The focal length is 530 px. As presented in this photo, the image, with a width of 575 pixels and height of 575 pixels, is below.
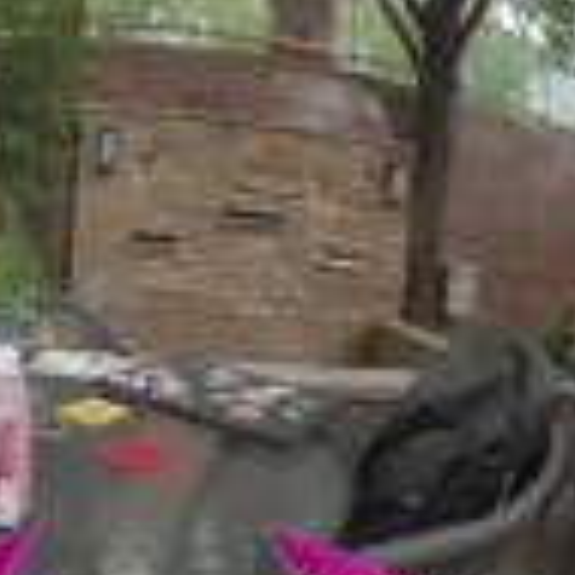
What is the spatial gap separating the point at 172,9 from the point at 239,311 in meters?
2.388

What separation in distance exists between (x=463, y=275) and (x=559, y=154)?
77.01 inches

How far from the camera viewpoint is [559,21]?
14.535 ft

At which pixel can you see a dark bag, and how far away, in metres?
(438,438), 0.804 metres

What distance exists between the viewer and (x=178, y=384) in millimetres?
823

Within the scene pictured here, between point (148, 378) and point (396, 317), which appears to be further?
point (396, 317)

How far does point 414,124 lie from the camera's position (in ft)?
14.441

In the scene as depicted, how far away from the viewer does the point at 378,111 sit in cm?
427.2

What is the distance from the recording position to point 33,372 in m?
0.873

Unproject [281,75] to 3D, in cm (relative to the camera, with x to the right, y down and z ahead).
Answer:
(2.0, -166.6, 396.0)

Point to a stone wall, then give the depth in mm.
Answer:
(239, 226), 3939 mm

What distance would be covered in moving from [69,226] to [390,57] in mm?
3025

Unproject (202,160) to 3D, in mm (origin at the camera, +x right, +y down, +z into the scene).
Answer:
(-594, -941, 3793)

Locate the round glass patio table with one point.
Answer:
[148, 511]

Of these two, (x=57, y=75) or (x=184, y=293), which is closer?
(x=57, y=75)

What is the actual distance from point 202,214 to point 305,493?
134.38 inches

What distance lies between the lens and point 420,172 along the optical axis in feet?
14.374

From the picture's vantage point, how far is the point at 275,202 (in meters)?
4.017

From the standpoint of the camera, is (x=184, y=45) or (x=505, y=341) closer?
(x=505, y=341)

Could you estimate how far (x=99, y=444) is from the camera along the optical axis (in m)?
0.631
